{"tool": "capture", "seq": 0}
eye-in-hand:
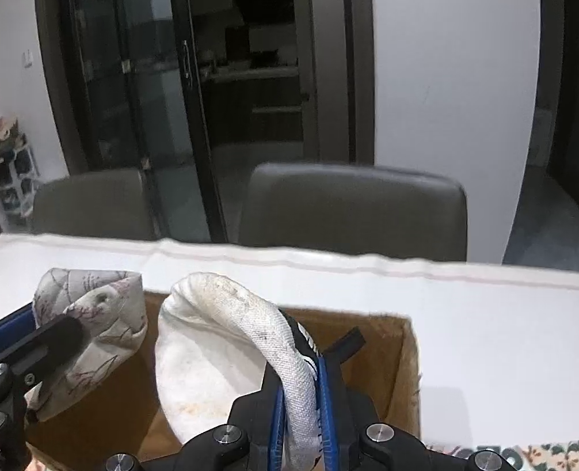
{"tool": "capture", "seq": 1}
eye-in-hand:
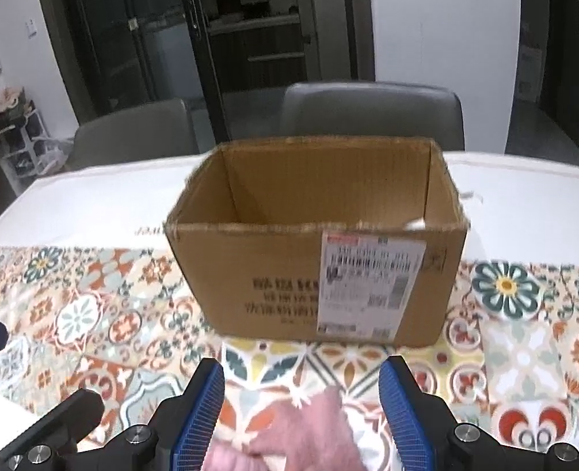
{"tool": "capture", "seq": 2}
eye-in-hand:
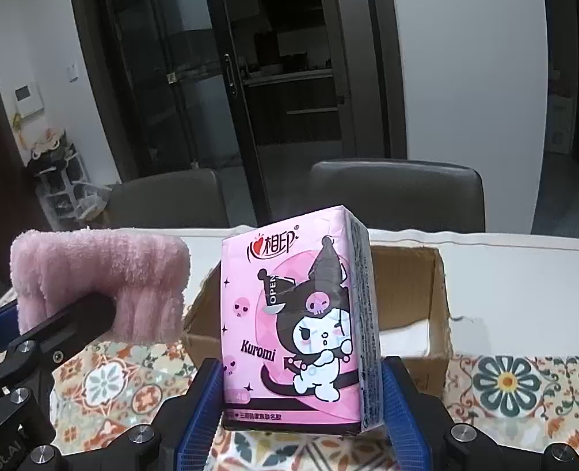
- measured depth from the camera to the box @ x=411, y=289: 37.0 cm
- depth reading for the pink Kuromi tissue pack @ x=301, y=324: 10.6 cm
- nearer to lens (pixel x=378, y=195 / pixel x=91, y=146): pixel x=378, y=195
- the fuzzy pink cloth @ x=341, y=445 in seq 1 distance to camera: 24.4 cm
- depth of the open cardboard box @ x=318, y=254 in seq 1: 25.7 cm
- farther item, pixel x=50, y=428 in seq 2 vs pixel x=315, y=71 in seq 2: pixel x=315, y=71 in seq 2
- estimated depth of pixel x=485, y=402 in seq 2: 32.2 cm
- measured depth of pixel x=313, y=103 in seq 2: 326.0 cm
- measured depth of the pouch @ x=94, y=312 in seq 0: 13.4 cm
